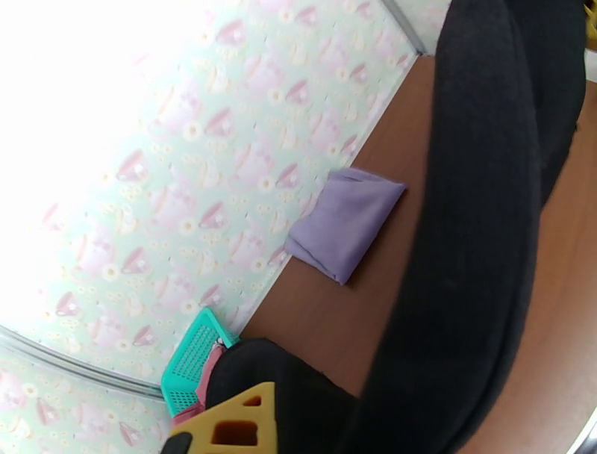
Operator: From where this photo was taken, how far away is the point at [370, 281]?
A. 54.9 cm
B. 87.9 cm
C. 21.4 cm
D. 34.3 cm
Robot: A
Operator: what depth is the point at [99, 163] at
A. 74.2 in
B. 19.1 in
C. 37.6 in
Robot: B
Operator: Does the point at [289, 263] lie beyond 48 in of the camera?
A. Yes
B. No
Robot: B
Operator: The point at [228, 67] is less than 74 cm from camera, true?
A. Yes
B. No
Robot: A
